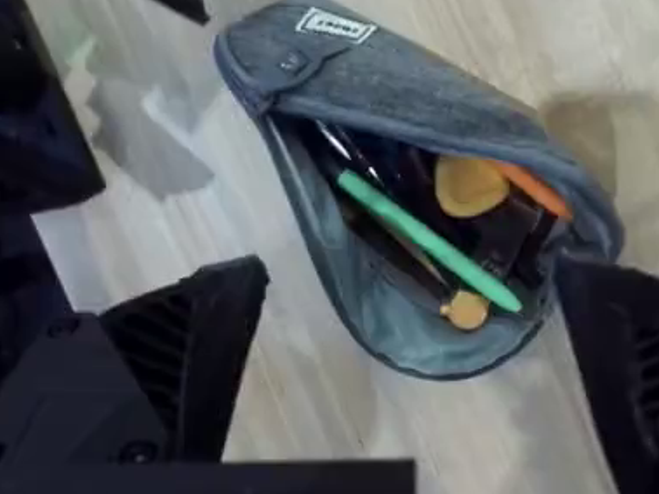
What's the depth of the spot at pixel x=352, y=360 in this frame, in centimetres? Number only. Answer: 41.0
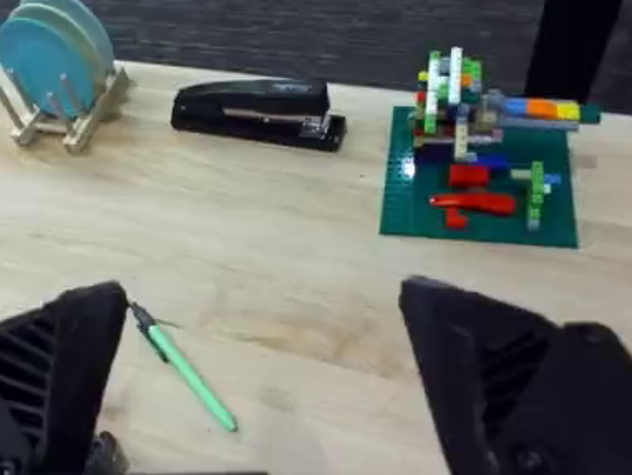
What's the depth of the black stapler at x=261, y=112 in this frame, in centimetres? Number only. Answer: 59.7
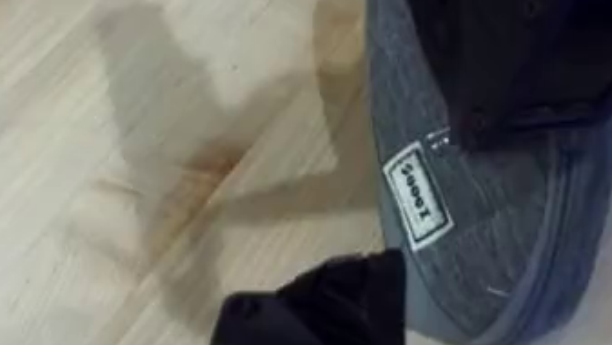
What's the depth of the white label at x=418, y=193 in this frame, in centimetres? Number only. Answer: 23.8
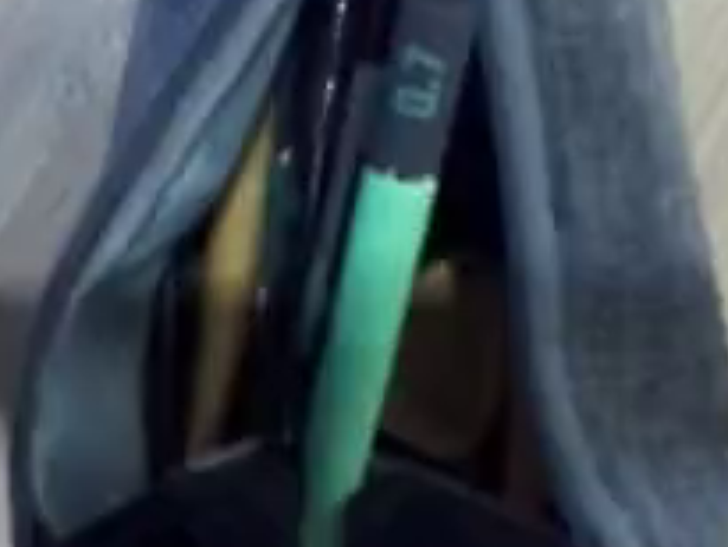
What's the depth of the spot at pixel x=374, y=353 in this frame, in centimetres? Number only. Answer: 19.2
